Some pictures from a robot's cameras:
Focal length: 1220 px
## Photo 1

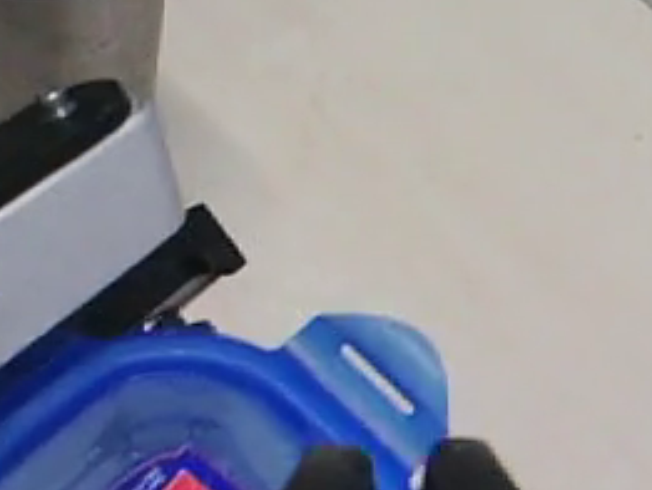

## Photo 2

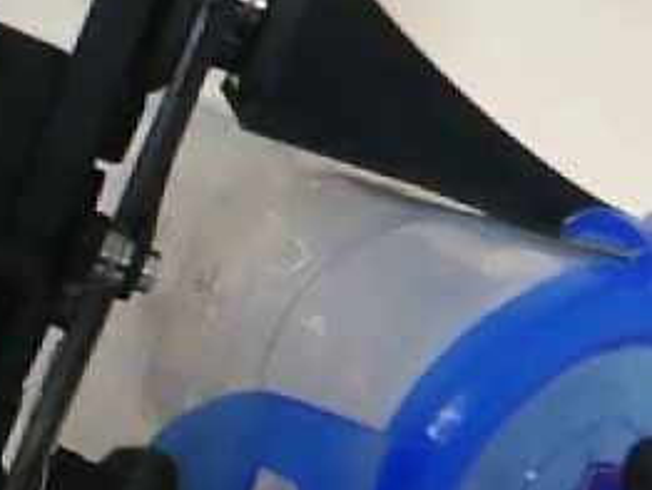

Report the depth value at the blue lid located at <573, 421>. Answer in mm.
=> 146 mm
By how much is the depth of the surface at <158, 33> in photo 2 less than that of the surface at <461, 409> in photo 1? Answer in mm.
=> 287 mm
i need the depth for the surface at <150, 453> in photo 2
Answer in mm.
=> 113 mm
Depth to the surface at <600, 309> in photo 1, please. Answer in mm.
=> 484 mm
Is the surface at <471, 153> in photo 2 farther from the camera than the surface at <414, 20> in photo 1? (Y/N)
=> N
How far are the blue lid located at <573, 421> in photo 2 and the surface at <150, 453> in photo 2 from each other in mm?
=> 56 mm
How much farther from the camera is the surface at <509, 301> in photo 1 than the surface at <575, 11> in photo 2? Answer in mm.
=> 107 mm
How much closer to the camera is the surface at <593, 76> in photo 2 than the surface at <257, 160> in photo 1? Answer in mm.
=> 140 mm
